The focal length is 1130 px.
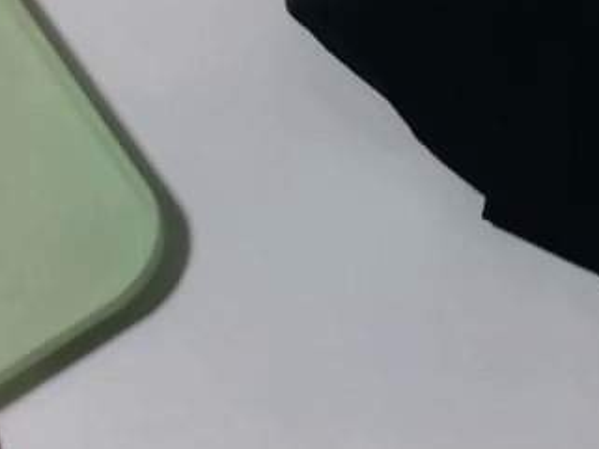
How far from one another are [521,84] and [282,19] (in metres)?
0.106

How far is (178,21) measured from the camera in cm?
46.8

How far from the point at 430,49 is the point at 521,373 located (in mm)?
129

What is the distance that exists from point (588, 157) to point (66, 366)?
196 millimetres

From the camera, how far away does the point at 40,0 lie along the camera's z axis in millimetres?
485

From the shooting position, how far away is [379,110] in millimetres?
430

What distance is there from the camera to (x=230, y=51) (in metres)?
0.456

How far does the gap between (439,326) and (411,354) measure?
0.045 ft

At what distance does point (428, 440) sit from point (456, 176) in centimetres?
9.9

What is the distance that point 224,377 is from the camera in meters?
0.393

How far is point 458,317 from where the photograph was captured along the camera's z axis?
385 millimetres

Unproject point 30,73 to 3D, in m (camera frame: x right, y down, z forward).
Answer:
(-0.106, -0.060, 0.463)

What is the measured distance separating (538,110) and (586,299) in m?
0.072

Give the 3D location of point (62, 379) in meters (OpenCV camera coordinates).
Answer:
(-0.080, 0.053, 0.405)

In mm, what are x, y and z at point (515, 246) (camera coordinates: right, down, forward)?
(76, 8, 393)

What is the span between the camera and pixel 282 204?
419 millimetres

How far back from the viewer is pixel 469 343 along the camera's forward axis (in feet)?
1.245

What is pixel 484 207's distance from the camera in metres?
0.397
